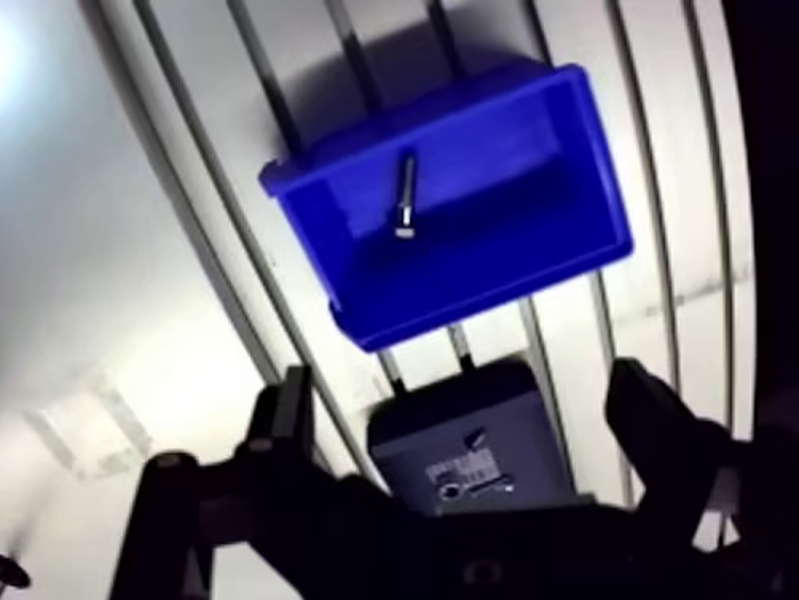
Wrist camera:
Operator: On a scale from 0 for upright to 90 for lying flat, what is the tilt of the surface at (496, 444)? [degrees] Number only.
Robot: 89
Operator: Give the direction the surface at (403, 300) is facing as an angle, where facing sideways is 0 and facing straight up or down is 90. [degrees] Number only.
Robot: 10
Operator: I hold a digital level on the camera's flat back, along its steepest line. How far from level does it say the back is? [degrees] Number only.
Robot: 29
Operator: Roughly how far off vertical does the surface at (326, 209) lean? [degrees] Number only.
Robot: 25
